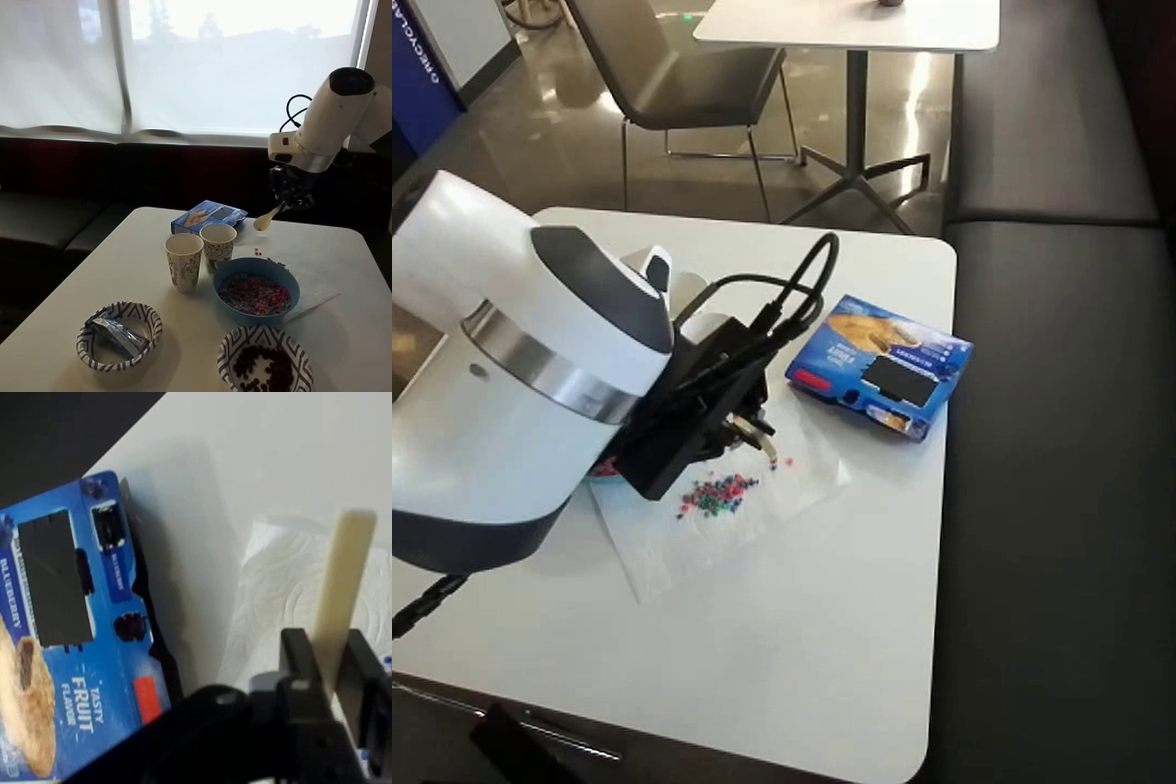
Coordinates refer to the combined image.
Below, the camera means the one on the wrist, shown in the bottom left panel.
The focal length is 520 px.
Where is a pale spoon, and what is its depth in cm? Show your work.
Location: (342, 573)
Opposite edges: (319, 597), (354, 605)
Span in the image = √((354 - 319)² + (605 - 597)²) = 36 px
Physical span ≈ 1.1 cm
Depth = focal length × physical span / span in the image = 520 × 1.1 / 36 = 15.9 cm
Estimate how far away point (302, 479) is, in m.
0.311
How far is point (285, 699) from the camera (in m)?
0.123
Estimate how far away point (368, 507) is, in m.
0.296
